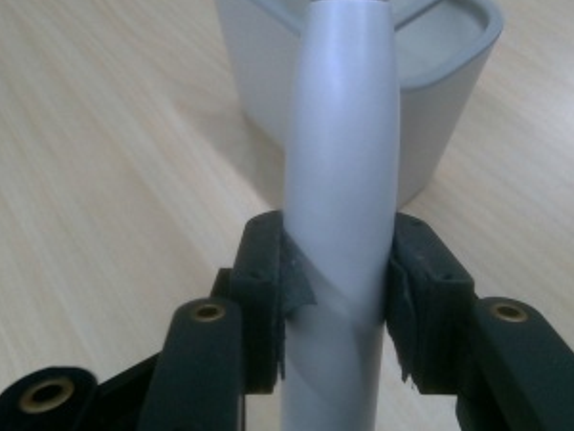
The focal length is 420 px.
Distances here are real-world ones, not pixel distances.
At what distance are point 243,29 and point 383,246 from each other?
17.4cm

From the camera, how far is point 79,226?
27.0 centimetres

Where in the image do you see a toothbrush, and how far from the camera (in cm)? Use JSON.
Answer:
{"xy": [339, 179], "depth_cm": 8.3}

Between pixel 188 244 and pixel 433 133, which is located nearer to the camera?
pixel 433 133

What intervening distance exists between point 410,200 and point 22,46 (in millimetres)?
346

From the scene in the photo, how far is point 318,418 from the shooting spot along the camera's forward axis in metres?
0.095

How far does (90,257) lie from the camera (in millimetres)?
259

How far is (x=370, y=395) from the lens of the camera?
0.096 m

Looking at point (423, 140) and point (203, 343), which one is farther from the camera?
point (423, 140)

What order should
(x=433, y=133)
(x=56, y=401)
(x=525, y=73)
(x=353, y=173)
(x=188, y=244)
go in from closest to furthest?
(x=56, y=401) < (x=353, y=173) < (x=433, y=133) < (x=188, y=244) < (x=525, y=73)

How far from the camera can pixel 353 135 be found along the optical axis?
8.1 cm

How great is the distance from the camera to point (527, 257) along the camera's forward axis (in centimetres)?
24.4

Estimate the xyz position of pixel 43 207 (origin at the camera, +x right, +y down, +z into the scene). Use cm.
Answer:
(-16.2, -0.5, 27.8)

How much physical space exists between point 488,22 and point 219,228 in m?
0.181

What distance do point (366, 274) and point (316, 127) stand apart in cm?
3.2

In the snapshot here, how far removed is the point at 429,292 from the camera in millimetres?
73

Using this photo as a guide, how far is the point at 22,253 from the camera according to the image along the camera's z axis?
263mm

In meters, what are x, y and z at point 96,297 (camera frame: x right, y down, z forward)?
(-0.112, 0.049, 0.247)
